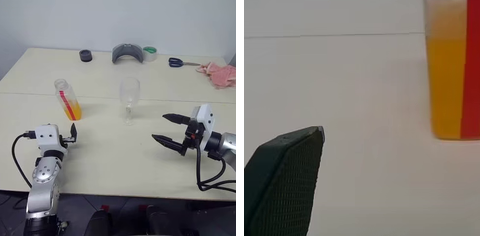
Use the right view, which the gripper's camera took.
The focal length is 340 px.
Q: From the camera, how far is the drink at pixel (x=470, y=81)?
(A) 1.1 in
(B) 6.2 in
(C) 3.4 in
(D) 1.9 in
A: (B) 6.2 in
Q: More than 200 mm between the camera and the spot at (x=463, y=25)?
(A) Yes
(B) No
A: (B) No
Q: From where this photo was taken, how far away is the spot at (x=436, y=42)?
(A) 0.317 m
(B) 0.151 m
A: (B) 0.151 m
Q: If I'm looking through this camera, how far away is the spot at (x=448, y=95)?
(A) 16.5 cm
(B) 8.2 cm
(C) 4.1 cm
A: (A) 16.5 cm
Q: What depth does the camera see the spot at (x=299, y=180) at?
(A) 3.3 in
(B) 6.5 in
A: (A) 3.3 in
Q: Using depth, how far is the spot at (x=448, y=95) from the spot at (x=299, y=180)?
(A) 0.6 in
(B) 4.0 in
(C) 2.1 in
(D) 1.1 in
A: (B) 4.0 in
